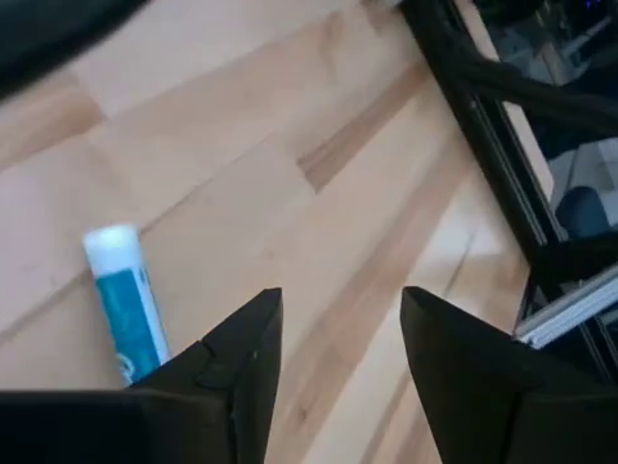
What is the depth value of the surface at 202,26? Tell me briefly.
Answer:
Estimated at 21.7 cm.
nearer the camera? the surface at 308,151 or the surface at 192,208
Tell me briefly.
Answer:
Going with the surface at 192,208.
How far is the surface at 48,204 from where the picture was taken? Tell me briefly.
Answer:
Estimated at 15.2 cm.
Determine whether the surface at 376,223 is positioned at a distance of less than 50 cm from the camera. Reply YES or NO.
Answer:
YES
